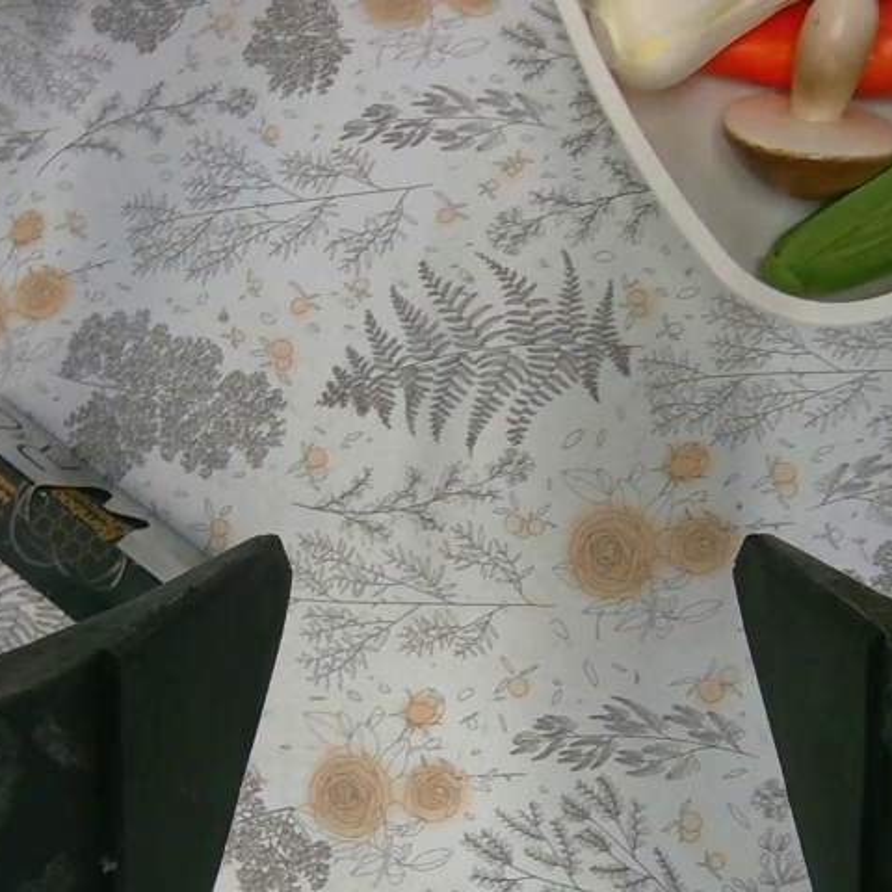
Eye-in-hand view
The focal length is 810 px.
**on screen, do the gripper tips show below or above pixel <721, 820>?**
In the photo, the gripper tips are above pixel <721, 820>.

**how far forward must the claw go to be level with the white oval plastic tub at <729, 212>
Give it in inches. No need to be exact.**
10 in more.

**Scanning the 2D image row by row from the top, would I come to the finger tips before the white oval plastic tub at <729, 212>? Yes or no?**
No.

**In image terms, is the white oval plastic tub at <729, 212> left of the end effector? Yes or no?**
No

